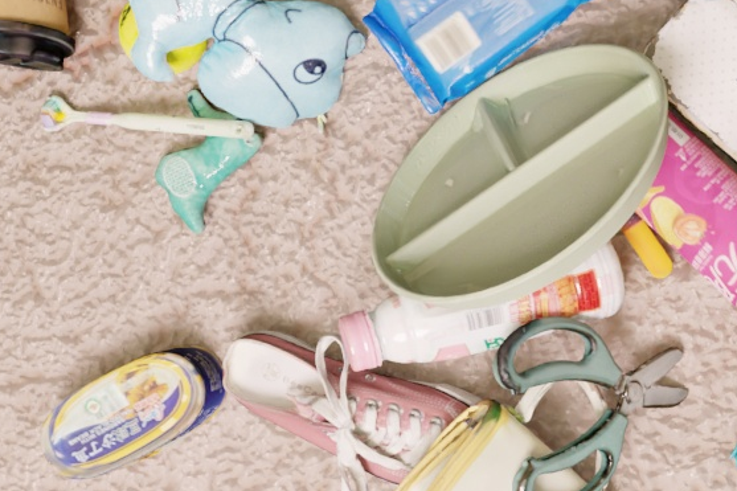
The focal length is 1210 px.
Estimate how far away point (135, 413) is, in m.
0.925
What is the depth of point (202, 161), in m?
0.920
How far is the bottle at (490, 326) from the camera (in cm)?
85.1
